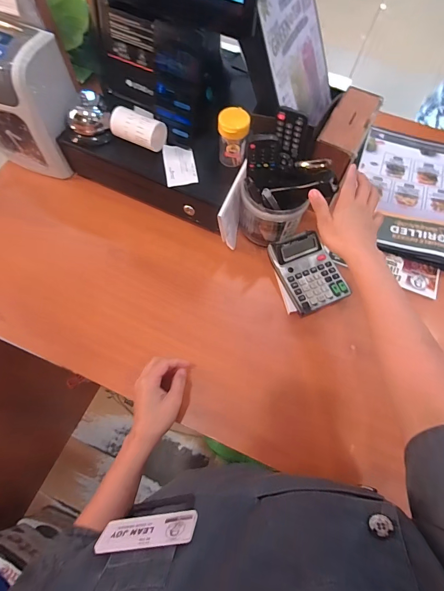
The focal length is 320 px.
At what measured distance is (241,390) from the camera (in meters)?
0.502

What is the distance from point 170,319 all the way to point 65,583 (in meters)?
0.359

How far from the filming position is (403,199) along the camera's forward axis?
24.72 inches

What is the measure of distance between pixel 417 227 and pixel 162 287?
0.488 metres

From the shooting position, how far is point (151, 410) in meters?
0.419

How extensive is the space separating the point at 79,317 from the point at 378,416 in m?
0.500

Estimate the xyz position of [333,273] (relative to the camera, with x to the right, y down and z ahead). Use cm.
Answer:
(18.9, -3.8, 54.3)

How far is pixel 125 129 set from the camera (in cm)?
52.7

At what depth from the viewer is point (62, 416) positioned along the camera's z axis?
3.914 feet

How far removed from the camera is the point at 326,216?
0.431 meters

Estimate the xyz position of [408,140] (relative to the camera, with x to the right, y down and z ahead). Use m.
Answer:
(0.409, -0.340, 0.700)

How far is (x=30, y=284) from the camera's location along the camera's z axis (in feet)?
1.804

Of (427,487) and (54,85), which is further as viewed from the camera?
(54,85)

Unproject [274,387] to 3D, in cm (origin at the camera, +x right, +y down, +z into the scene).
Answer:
(8.1, 14.3, 49.8)

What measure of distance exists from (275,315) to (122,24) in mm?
509

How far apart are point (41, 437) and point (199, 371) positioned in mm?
922

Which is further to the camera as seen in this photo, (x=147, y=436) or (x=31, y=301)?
(x=31, y=301)

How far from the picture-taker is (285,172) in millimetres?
516

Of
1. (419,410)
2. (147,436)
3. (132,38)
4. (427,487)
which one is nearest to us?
(427,487)

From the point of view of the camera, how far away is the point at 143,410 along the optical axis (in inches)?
16.53

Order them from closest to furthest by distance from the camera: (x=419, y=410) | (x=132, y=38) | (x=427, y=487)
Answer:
(x=427, y=487)
(x=419, y=410)
(x=132, y=38)

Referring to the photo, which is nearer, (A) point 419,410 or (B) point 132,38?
(A) point 419,410

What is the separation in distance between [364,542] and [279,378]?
0.919 ft
